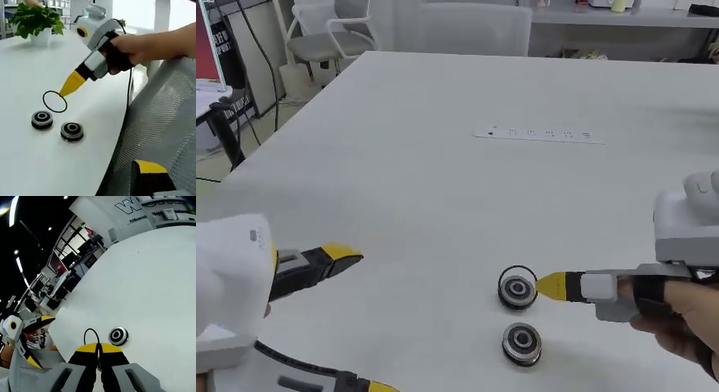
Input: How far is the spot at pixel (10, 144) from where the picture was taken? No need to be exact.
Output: 0.2m.
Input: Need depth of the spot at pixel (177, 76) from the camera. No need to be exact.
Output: 0.3m.
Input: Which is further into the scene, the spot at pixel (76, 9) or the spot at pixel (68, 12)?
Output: The spot at pixel (76, 9).
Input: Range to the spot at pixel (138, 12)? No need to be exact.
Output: 4.8m.
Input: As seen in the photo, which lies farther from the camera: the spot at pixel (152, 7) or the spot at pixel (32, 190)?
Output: The spot at pixel (152, 7).
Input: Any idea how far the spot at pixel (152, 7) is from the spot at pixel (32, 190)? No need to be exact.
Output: 6.2m.
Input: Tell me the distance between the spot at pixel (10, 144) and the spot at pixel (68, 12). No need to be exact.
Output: 5.0m.
